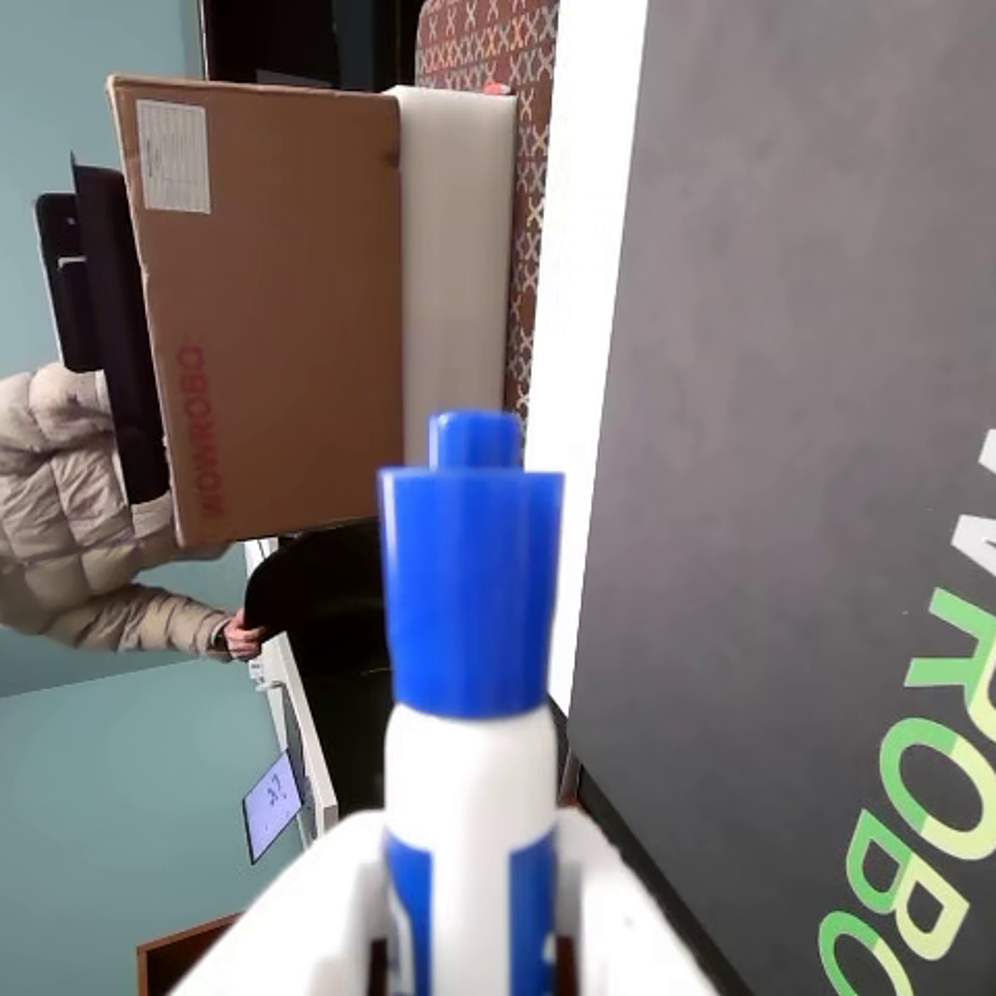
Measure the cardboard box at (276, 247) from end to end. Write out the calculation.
True size: about 36.3 cm
Edges: (251, 87), (320, 523)
Size in pixels = sqrt((320 - 251)^2 + (523 - 87)^2) = 441 px
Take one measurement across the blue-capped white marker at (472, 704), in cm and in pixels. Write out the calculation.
True size: about 1.8 cm
Edges: (397, 704), (544, 704)
Size in pixels = 544 - 397 = 147 px
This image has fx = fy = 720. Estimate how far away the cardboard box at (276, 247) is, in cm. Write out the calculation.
Distance from the camera = focal length * true size / size in pixels = 720 * 36.3 / 441 = 59.3 cm
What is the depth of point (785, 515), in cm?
24.6
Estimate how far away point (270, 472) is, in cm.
65.2
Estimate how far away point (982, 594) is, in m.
0.188
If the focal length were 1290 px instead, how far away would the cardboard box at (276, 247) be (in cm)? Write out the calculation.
Distance from the camera = focal length * true size / size in pixels = 1290 * 36.3 / 441 = 106.2 cm
